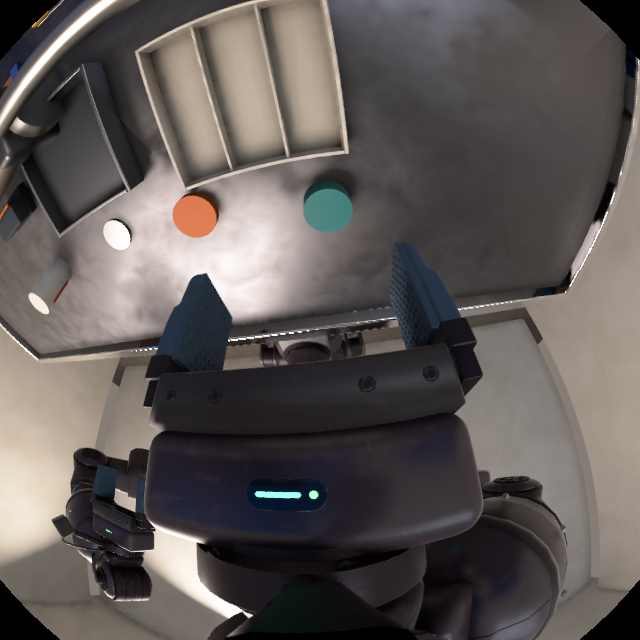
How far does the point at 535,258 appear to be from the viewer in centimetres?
33.5

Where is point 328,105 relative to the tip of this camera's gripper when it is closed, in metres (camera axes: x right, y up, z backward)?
(0.018, 0.191, -0.050)

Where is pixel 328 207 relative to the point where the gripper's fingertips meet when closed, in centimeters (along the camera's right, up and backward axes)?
(1.8, 10.2, -12.0)

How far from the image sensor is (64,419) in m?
1.210

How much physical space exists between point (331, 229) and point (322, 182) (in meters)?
0.056

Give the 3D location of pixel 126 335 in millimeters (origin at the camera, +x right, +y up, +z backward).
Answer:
(-446, -36, -451)

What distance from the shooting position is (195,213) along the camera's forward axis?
10.05 inches

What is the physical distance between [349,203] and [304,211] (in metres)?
0.049

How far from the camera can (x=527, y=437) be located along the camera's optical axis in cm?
128.2

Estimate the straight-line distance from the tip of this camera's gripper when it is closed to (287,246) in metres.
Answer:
0.209

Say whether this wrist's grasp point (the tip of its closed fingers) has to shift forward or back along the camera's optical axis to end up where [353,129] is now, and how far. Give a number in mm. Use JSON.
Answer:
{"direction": "forward", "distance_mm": 75}

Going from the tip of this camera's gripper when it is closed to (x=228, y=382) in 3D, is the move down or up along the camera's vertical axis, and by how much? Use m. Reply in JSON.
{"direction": "down", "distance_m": 0.038}

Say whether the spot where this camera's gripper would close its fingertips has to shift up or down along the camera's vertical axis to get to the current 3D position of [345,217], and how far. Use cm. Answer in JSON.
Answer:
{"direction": "up", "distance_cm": 9.5}

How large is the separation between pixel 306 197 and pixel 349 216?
0.171 feet

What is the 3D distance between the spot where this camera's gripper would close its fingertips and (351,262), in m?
0.233

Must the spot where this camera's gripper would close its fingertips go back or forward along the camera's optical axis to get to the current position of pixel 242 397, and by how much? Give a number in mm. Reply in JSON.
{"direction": "back", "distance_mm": 65}

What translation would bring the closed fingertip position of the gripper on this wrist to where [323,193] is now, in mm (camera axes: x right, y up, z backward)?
(13, 112, -106)

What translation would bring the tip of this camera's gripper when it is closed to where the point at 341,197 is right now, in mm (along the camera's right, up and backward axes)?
(32, 110, -111)

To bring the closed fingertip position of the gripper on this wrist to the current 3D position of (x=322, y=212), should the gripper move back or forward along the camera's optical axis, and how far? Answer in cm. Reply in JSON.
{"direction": "forward", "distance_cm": 12.4}

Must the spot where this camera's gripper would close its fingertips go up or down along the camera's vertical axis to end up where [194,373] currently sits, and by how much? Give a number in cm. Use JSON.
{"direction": "down", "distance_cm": 3.7}
